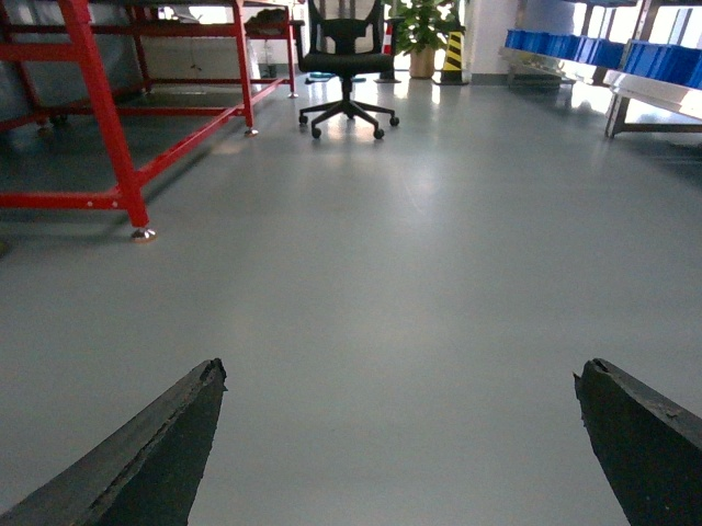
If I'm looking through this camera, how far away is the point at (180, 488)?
About 8.3 centimetres
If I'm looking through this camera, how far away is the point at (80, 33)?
About 112.4 centimetres
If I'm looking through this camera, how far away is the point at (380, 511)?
About 67.9 centimetres
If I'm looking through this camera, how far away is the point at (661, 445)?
About 7.4 centimetres
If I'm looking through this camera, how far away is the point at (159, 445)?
About 7.7 centimetres
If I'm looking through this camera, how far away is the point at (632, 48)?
About 232.0 centimetres
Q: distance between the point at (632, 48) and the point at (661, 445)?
About 292.0 centimetres
